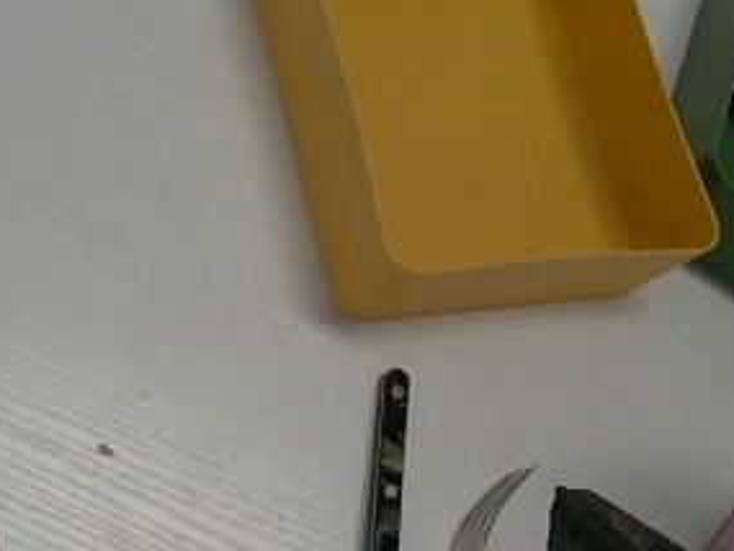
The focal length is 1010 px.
Q: For this image, determine the depth of pixel x=323, y=521. Give it in centimetres. Return JSON.
A: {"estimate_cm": 41.5}
Q: Depth of pixel x=325, y=387 from the viewer? Give it in centimetres. Return JSON.
A: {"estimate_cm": 44.1}
Q: If I drew a straight line from pixel x=287, y=307 to pixel x=400, y=160, how long would it be? Give it in centimetres. Return JSON.
A: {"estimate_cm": 10.4}
